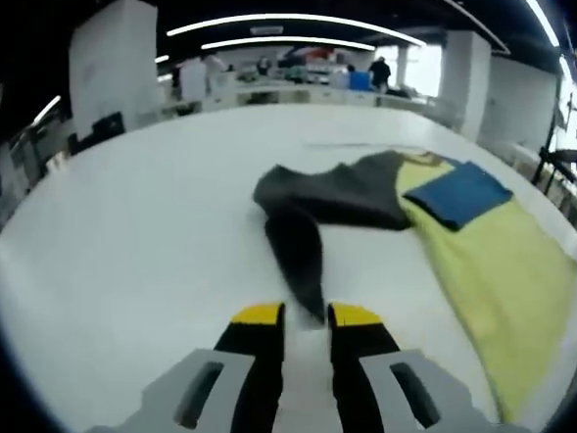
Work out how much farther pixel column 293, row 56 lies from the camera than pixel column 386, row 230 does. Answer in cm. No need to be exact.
428
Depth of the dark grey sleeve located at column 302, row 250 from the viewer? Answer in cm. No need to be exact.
17
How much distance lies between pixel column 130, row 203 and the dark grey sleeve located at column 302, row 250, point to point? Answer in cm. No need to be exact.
28
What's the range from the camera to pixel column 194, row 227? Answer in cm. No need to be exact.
21
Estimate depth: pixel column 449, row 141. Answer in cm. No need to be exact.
52
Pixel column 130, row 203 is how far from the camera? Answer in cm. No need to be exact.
26
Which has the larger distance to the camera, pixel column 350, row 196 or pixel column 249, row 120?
pixel column 249, row 120
